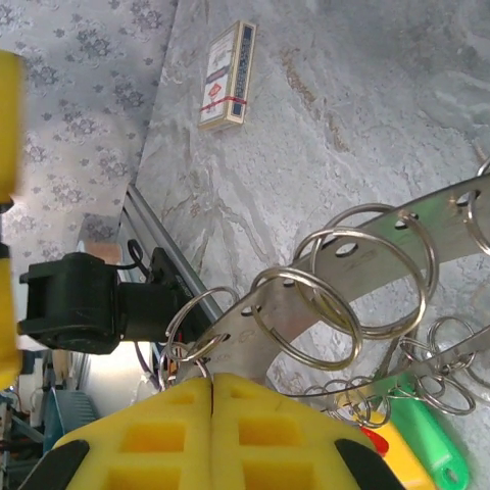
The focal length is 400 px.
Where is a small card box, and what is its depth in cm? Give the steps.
Location: (226, 77)
Opposite edges: (220, 127), (236, 21)
Apparent span = sqrt((236 - 220)^2 + (127 - 21)^2) = 107 px
Physical span ≈ 9.2 cm
Depth = focal length * physical span / apparent span = 400 * 9.2 / 107 = 34.4 cm
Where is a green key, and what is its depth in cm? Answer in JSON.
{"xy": [430, 449], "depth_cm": 17.3}
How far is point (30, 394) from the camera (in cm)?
125.1
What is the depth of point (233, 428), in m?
0.068
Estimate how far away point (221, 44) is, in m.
0.372
